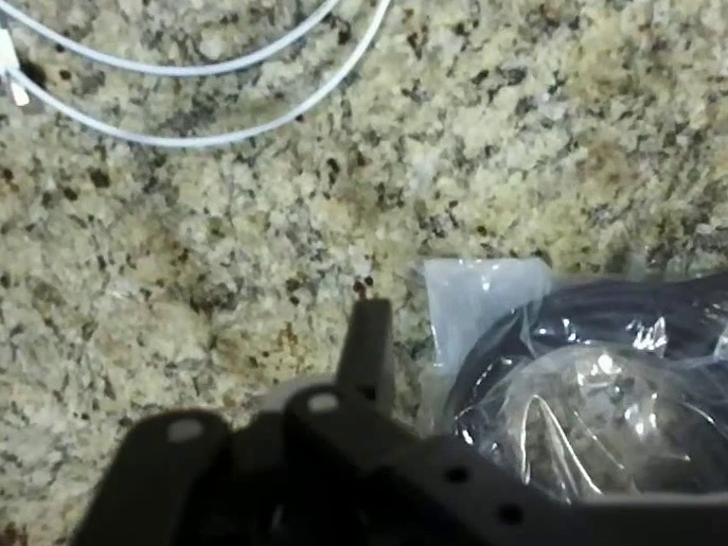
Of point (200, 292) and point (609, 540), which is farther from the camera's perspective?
point (200, 292)

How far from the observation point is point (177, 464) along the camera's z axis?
106mm

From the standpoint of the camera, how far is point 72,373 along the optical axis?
1.151 feet

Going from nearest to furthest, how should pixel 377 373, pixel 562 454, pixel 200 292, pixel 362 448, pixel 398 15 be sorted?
1. pixel 362 448
2. pixel 377 373
3. pixel 398 15
4. pixel 562 454
5. pixel 200 292

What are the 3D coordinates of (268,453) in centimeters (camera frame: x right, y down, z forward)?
(-1.4, 2.6, 11.7)

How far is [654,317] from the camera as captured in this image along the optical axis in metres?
0.248

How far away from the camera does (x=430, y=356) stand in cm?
30.6

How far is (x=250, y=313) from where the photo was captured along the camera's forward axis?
12.48 inches

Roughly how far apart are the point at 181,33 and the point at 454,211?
11.3cm

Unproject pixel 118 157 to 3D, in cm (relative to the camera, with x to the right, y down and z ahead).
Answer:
(-9.0, -4.3, 30.3)

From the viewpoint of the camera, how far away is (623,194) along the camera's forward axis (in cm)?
26.1

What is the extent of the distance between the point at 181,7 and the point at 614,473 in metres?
0.238

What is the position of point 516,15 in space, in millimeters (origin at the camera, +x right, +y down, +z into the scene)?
(49, -84, 246)

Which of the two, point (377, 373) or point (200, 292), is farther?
point (200, 292)

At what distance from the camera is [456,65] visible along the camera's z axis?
257 millimetres

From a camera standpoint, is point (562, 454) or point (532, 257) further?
point (562, 454)

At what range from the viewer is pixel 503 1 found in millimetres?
245

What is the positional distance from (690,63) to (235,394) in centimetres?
22.0

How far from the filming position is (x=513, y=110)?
0.259 m

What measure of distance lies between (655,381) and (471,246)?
3.31 inches

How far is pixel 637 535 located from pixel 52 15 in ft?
0.890

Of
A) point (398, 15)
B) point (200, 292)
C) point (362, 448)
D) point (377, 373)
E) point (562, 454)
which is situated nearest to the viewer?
point (362, 448)

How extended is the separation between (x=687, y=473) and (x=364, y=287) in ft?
0.461
